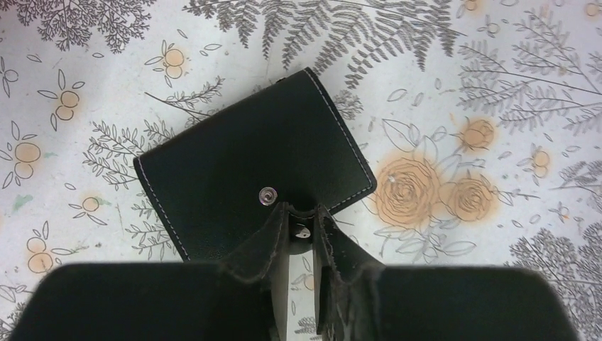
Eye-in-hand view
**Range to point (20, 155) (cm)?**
The camera is 16.5 cm from point (20, 155).

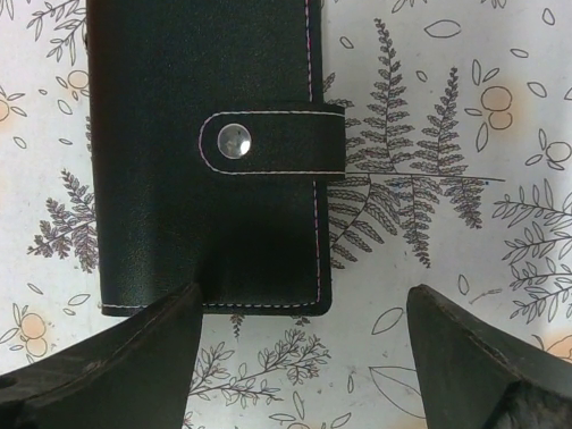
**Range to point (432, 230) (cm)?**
The camera is 15.1 cm from point (432, 230).

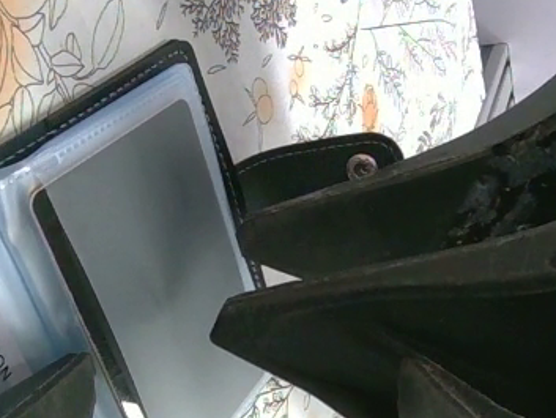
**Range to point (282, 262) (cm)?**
The camera is 19.5 cm from point (282, 262).

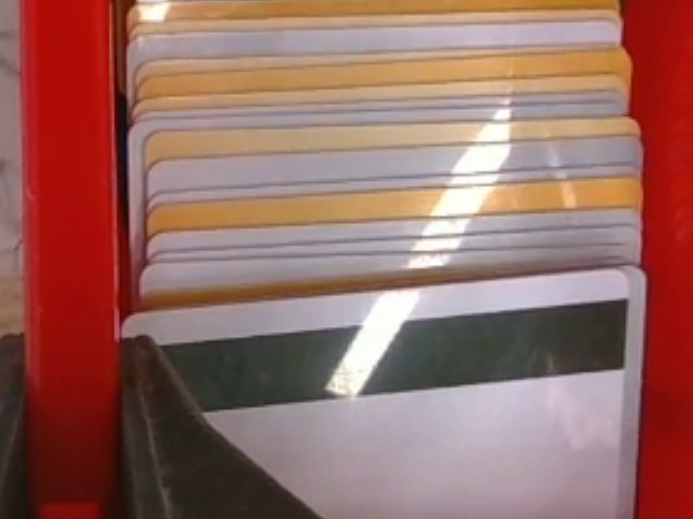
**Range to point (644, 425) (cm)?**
The camera is 20.2 cm from point (644, 425).

